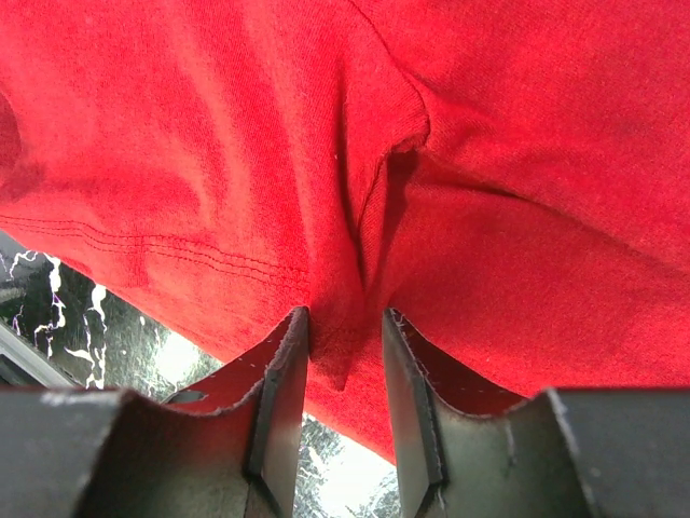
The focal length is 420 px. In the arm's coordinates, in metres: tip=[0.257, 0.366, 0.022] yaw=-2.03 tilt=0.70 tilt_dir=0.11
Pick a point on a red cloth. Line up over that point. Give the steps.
Red cloth: at (468, 164)
Spot straight below the gripper: (344, 318)
Offset right in the image ≈ 0.040 m
Offset up in the image ≈ 0.054 m
Image right, in the arm's axes = (cos(yaw), sin(yaw)) = (cos(-2.03), sin(-2.03)) = (-0.443, -0.896)
Image up, in the arm's axes = (-sin(yaw), cos(yaw)) = (0.896, -0.443)
Move = offset right * image right + offset up * image up = 0.040 * (-0.443, -0.896) + 0.054 * (0.896, -0.443) = (0.031, -0.060) m
New position = tip + move = (0.257, 0.366) + (0.031, -0.060) = (0.288, 0.306) m
Length of the move = sqrt(0.031^2 + (-0.060)^2) = 0.068 m
Lined up before the move (within 0.02 m)? 0.068 >= 0.02, so no
